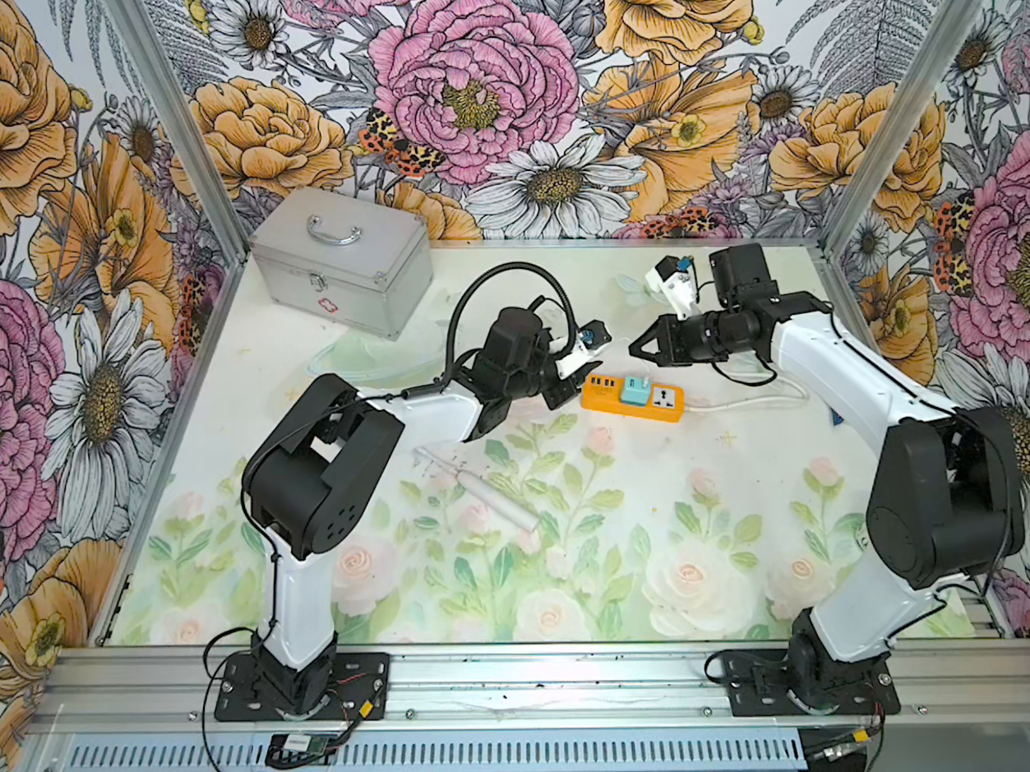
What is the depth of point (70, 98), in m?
0.801
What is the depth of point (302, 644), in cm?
62.4
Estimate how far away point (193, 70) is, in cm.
98.8
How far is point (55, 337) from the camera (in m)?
0.778
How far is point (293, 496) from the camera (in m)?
0.515
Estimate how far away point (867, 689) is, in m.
0.749
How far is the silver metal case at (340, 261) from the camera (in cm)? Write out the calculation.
True size ≈ 20.6 cm
Edges: (330, 320), (350, 202)
Apparent size = √((350 - 330)² + (320 - 202)²) = 120 px
Focal length ≈ 620 px
Depth = focal length · true size / apparent size = 620 · 20.6 / 120 = 106.4 cm
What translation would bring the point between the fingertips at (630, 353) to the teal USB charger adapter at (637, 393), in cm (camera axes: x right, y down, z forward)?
2.1, 6.5, 5.2
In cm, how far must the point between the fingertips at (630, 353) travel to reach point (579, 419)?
16.2
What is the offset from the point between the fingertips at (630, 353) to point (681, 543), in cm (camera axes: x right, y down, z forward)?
6.6, 26.3, -2.4
